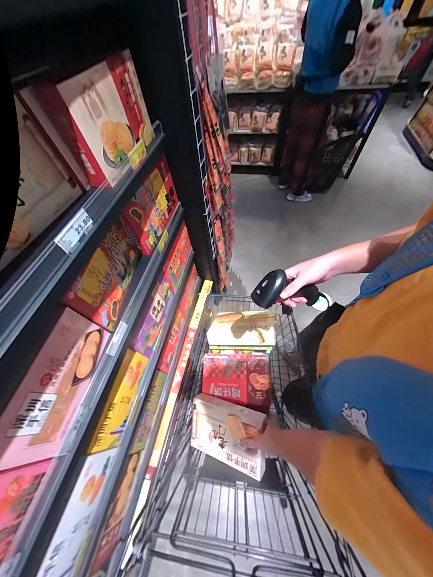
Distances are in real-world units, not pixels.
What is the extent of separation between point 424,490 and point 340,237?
86.71 inches

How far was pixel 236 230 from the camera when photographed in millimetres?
2012

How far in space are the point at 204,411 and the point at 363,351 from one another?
0.637 meters

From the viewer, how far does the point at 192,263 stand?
3.926 feet

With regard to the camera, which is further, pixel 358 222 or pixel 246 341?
pixel 358 222

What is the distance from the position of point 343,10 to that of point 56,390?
2.350 meters

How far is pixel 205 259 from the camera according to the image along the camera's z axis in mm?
1201

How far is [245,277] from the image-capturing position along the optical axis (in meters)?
1.885

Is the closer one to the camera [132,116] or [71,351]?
[71,351]

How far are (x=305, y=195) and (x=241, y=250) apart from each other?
117.6 cm

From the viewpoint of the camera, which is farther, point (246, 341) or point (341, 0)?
point (341, 0)

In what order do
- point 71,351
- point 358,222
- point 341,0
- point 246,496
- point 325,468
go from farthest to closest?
point 358,222 > point 341,0 > point 246,496 > point 71,351 > point 325,468

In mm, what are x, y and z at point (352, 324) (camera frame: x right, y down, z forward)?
(258, 68, 375)

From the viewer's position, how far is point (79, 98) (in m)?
0.373

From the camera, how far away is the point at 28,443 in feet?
1.208

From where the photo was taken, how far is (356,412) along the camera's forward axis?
24.5cm

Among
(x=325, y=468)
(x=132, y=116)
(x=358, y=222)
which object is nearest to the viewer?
(x=325, y=468)

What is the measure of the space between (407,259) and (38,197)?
64.6cm

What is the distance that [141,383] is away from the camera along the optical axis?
0.755 m

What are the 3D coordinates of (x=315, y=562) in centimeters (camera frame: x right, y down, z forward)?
(21.4, 59.6, 42.7)

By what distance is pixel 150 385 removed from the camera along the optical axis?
858mm

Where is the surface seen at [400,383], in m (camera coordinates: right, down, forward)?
(0.198, 0.103, 0.212)

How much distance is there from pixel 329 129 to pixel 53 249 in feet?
8.907
